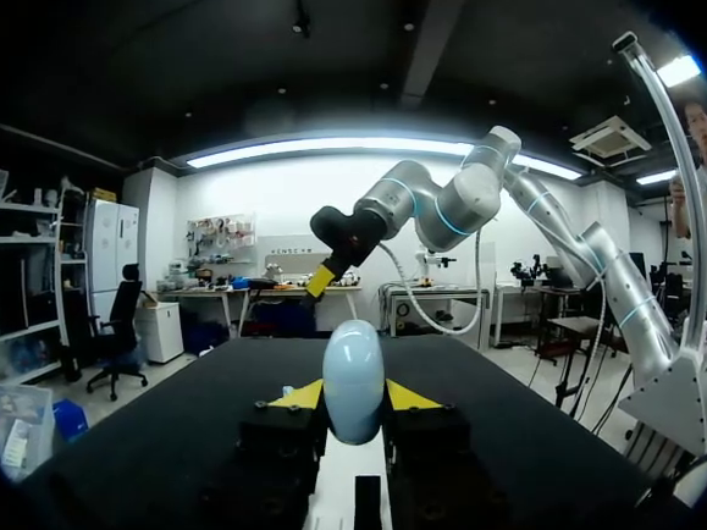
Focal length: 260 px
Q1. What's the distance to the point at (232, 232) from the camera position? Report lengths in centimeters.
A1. 321.0 cm

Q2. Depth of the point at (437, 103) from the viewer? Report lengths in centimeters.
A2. 277.4 cm

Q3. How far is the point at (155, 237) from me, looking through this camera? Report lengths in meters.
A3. 2.843 m

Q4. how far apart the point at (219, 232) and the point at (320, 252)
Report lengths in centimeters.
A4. 148.8 cm

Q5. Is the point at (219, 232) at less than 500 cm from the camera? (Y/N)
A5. Y

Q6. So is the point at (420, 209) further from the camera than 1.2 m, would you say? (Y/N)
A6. N

